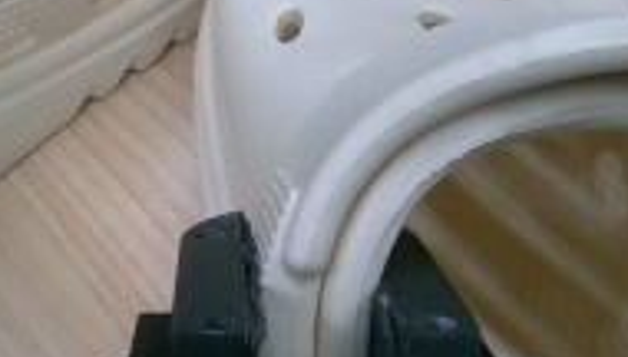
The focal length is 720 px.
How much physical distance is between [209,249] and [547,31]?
0.047m

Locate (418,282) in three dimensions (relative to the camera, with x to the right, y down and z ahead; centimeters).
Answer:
(1.2, 1.2, 8.5)

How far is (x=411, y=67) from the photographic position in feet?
0.290

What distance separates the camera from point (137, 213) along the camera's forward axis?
0.673ft

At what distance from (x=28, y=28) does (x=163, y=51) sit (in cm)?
5.1

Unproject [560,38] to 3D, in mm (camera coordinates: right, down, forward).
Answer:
(27, -15, 84)

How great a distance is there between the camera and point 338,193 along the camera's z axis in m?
0.084

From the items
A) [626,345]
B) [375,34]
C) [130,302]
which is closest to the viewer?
[375,34]

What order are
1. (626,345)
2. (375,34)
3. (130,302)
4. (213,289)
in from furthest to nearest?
(130,302) → (626,345) → (375,34) → (213,289)

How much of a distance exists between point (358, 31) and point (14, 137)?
130 millimetres

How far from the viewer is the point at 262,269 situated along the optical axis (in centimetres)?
8.9

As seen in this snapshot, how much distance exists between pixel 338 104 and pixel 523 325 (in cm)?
10.6

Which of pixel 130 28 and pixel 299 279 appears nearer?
pixel 299 279

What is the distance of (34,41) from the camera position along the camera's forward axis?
188 mm

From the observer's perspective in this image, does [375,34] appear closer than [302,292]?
No

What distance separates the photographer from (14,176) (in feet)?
0.699

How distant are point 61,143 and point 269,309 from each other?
0.153 metres

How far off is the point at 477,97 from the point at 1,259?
164 millimetres

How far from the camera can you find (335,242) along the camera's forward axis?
86 millimetres

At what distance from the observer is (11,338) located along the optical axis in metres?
0.192

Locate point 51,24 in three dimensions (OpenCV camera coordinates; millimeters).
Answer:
(-70, -41, 189)

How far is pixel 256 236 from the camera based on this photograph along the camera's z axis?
0.099 m

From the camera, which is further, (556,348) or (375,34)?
(556,348)
